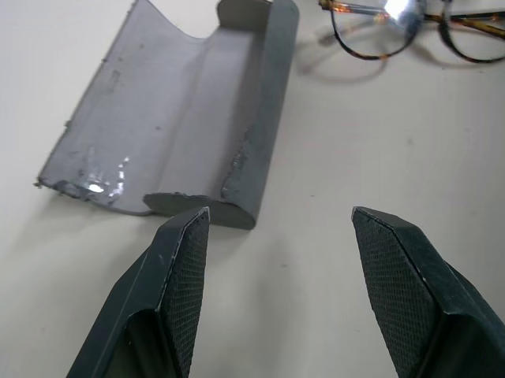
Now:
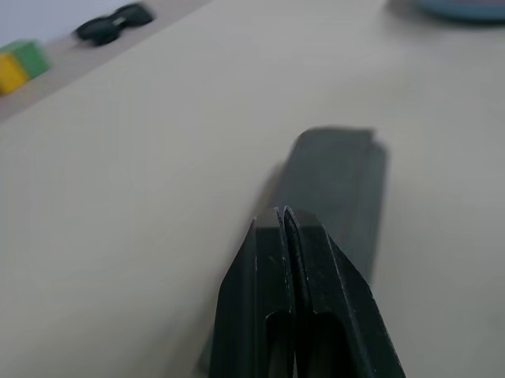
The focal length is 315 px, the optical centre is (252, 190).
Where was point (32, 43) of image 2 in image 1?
out of view
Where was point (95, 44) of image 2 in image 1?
out of view
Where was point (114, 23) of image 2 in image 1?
out of view
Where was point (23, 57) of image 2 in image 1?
out of view
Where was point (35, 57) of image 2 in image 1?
out of view
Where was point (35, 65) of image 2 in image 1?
out of view
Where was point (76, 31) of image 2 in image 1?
out of view
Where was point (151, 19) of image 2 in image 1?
out of view
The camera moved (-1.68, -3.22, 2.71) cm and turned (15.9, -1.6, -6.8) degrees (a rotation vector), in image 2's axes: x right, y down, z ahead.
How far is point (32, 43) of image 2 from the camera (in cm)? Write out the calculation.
Same point in image 1: out of view, so can't triangulate
Depth ~ 42.2 cm
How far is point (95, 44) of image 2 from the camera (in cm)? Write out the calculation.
Same point in image 1: out of view, so can't triangulate
Depth ~ 48.2 cm
